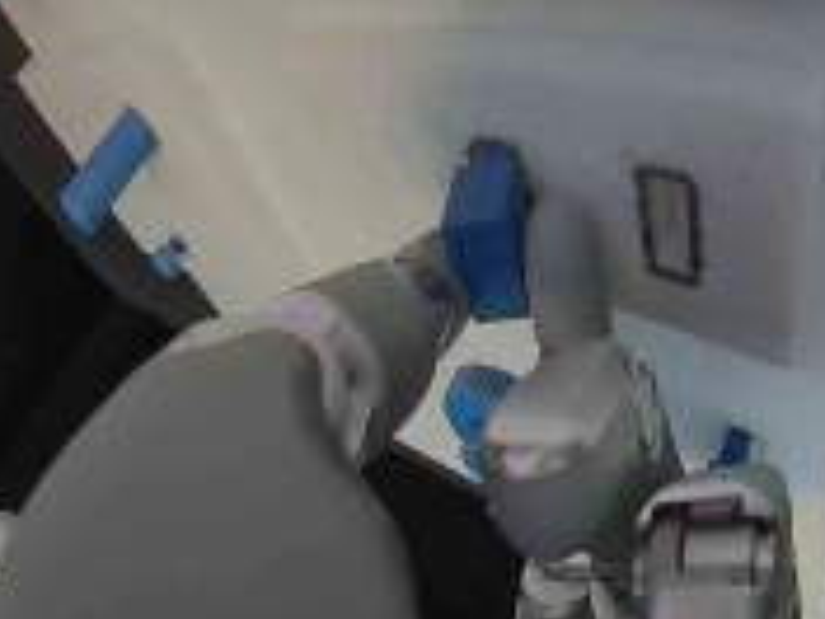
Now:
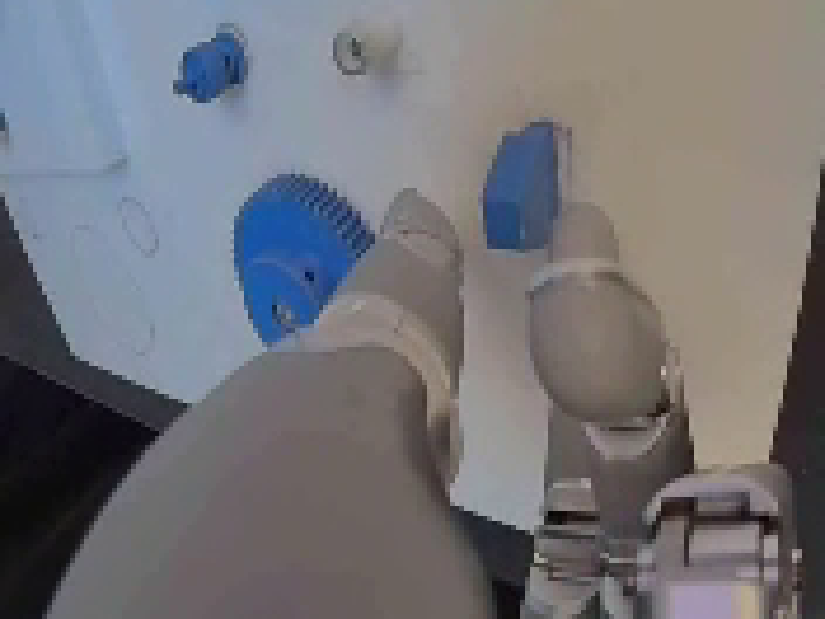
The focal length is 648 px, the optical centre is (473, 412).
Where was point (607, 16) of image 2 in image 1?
[810, 404]
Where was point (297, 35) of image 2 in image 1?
hidden
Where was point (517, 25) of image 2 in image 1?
[729, 380]
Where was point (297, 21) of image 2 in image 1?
hidden
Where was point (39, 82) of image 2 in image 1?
[224, 240]
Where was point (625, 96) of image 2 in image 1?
[817, 446]
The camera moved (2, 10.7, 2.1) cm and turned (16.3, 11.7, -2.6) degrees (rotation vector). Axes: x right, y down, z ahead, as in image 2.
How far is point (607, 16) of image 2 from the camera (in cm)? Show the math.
Same point in image 1: (810, 404)
Lens distortion: too large to triangulate
Depth by eye ≈ 12.2 cm
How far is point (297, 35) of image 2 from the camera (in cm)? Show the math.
Same point in image 1: hidden, so can't triangulate
Depth by eye ≈ 15.9 cm
